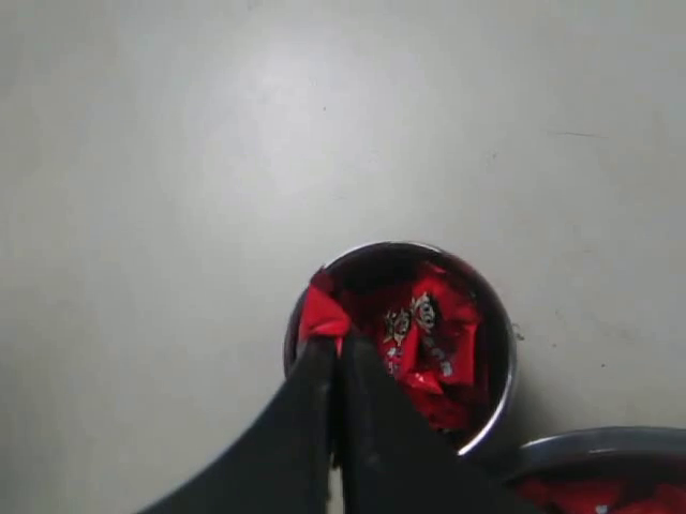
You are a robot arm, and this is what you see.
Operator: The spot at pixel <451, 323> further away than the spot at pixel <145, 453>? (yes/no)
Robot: no
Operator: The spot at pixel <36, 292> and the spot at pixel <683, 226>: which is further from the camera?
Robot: the spot at pixel <36, 292>
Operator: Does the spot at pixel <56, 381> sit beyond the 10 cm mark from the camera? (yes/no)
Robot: yes
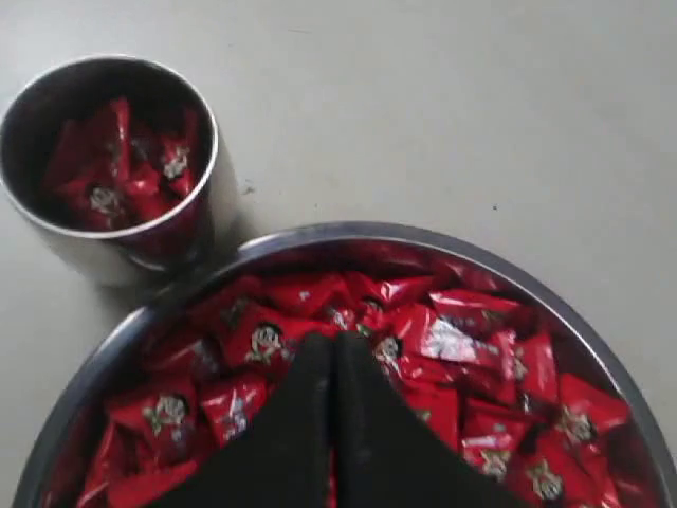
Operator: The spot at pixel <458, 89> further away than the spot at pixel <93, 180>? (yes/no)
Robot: yes
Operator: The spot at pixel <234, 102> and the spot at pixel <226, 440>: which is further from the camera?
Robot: the spot at pixel <234, 102>
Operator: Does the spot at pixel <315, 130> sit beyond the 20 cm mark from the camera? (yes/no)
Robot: yes
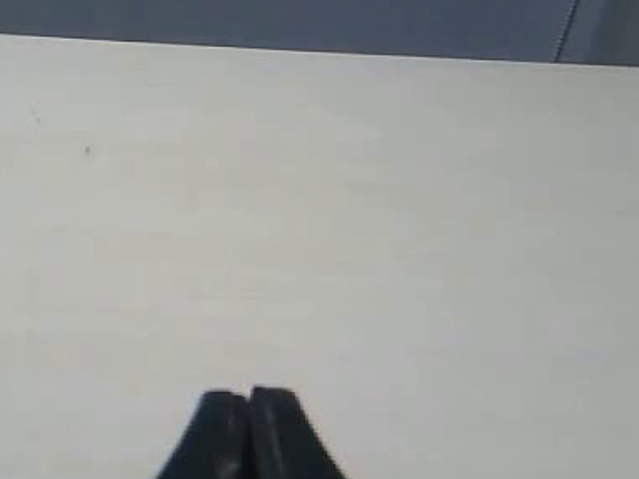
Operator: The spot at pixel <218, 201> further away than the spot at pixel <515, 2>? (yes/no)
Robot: no
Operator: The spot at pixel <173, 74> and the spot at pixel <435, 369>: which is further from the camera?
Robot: the spot at pixel <173, 74>
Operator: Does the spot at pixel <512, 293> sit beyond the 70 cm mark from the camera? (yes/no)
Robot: no
